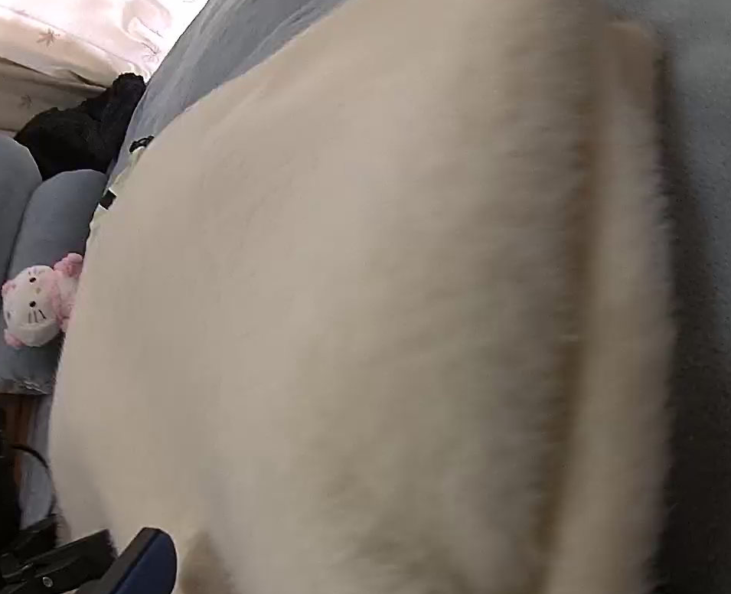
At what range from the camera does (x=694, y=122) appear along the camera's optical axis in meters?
0.087

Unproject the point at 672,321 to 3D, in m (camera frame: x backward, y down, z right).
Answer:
(-0.079, 0.002, 0.060)

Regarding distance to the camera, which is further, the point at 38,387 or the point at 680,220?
the point at 38,387

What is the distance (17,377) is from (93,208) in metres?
0.447

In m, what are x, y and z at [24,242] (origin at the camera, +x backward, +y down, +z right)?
(-0.905, -0.176, -0.798)

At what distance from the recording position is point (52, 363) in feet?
2.791

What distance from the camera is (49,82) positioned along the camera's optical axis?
3.742ft

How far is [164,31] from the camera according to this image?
109.7 centimetres

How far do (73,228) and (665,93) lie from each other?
1.169 meters

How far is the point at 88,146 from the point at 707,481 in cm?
138.7

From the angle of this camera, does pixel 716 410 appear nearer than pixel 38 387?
Yes

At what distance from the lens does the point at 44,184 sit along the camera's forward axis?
992mm

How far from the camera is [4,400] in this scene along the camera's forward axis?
1.118 m

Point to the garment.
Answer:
[371, 343]

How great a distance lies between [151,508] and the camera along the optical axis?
0.431 feet

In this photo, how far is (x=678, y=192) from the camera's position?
3.42 inches

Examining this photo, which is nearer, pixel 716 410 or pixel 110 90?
pixel 716 410

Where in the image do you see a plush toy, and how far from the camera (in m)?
[37, 305], 0.760 m
